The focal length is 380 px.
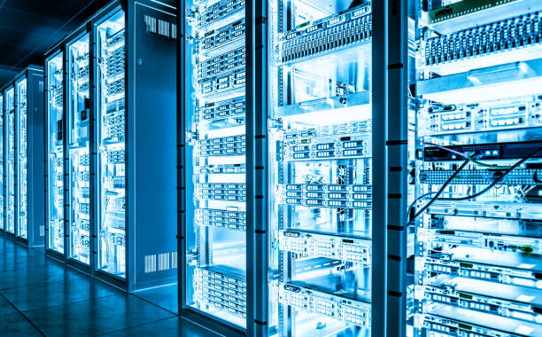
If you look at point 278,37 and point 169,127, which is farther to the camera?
point 169,127

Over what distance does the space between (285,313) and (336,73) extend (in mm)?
1615

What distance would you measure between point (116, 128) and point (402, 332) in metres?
3.54

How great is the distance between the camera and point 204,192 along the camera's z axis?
2.99m

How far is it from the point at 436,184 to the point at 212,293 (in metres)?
1.89

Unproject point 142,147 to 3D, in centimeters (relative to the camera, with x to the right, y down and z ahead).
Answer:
(-132, -21, 391)

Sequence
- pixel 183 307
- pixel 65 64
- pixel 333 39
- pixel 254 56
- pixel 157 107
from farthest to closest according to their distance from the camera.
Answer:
pixel 65 64 → pixel 157 107 → pixel 183 307 → pixel 254 56 → pixel 333 39

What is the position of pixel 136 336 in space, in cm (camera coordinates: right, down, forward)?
(-98, 123, 279)

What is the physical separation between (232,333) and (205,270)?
53 cm

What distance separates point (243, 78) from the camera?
2.64 m

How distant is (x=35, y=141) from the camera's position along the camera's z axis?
6750 mm

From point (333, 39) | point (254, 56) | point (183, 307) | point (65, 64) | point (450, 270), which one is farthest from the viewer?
point (65, 64)

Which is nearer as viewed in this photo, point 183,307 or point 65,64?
point 183,307

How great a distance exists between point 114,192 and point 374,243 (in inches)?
129

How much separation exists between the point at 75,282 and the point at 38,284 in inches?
15.3

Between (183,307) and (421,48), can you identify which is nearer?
(421,48)

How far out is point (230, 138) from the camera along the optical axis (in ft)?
8.93

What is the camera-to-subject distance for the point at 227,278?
2732 millimetres

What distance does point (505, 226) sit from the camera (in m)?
1.73

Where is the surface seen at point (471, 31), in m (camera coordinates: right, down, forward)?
(0.84, -0.57, 1.60)

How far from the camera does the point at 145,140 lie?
155 inches

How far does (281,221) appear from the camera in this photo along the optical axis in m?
2.42

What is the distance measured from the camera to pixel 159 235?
404 cm
